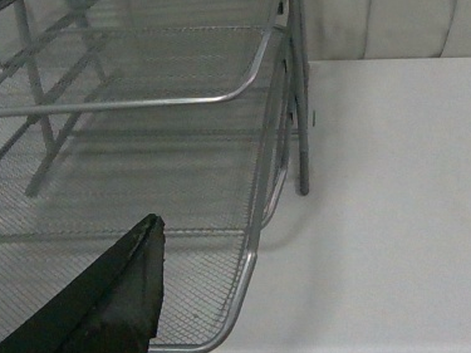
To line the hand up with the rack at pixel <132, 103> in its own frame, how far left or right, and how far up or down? Left by 13 cm / down by 10 cm
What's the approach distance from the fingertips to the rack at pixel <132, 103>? 21 cm
